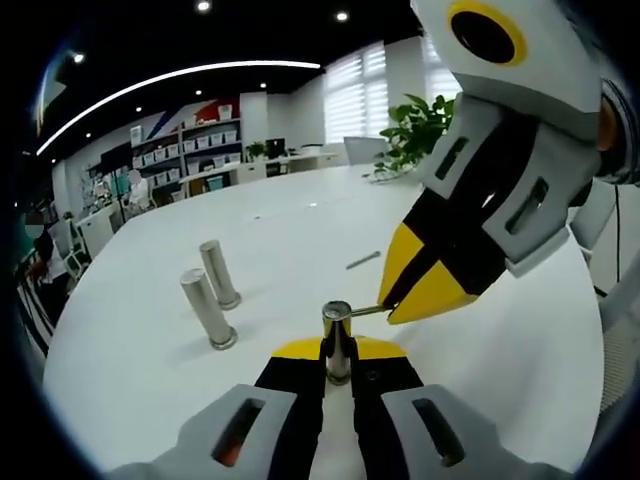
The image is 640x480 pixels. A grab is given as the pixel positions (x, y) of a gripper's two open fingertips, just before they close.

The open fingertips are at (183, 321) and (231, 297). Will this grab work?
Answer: Yes

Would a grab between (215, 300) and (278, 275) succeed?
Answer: No

